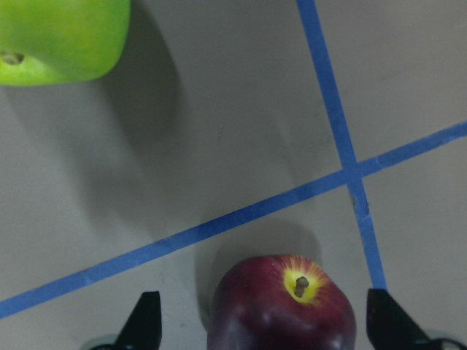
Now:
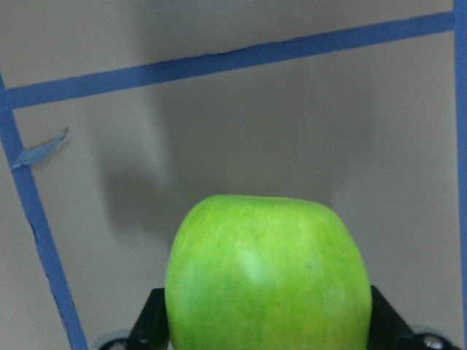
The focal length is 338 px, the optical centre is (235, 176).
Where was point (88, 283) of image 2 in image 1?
out of view
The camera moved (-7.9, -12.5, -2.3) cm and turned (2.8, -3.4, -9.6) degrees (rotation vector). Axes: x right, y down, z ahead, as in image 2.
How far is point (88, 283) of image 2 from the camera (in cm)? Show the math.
Match in image 1: out of view, so can't triangulate
Depth by eye ~ 18.8 cm
